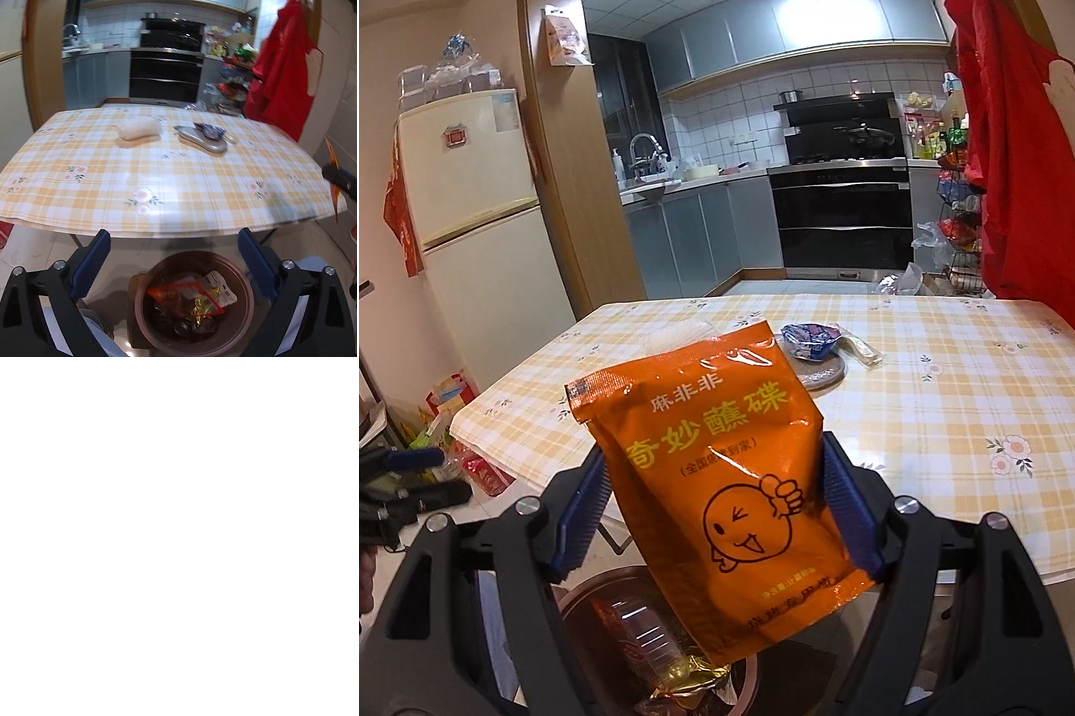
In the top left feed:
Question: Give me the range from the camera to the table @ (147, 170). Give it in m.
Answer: ~0.389 metres

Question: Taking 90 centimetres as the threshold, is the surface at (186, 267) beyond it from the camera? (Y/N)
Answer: N

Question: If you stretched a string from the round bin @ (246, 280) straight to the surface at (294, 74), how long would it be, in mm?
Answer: ~936 millimetres

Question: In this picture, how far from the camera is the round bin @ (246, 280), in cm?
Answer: ~32.6 centimetres

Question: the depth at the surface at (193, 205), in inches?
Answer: ~13.1 inches

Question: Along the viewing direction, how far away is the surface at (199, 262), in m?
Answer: ~0.381 metres

